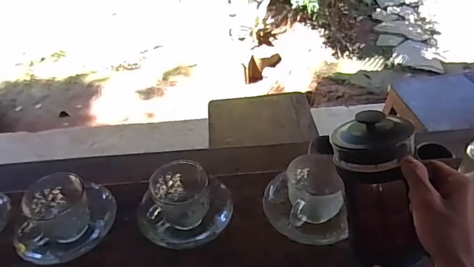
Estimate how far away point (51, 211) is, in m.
0.541
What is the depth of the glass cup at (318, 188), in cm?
57.4
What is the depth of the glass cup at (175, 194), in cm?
58.6
